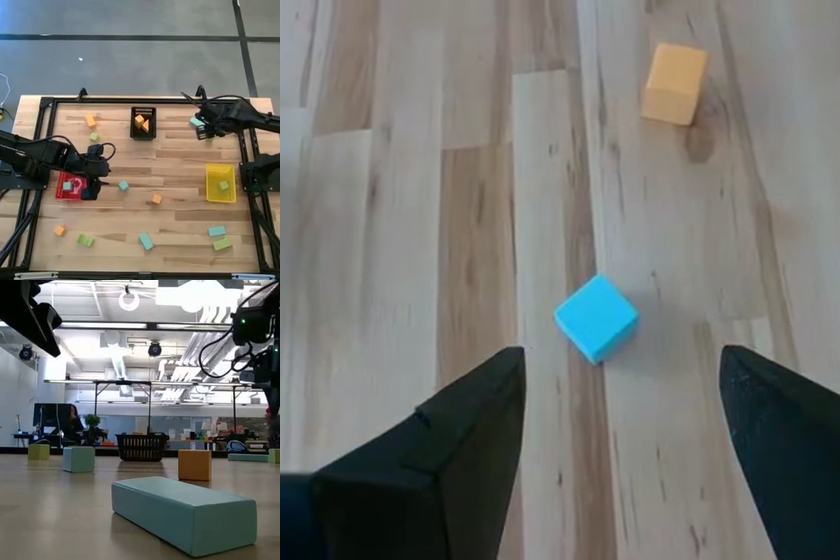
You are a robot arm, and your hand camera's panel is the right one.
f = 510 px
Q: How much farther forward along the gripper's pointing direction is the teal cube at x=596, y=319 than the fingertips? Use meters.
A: 0.124 metres.
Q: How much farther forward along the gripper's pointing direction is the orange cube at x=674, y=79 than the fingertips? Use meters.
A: 0.198 metres.
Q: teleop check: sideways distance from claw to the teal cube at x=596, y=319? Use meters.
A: Left 0.005 metres.
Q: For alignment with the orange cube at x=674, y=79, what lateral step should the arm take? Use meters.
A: Right 0.038 metres.
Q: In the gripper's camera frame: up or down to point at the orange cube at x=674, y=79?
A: Up.
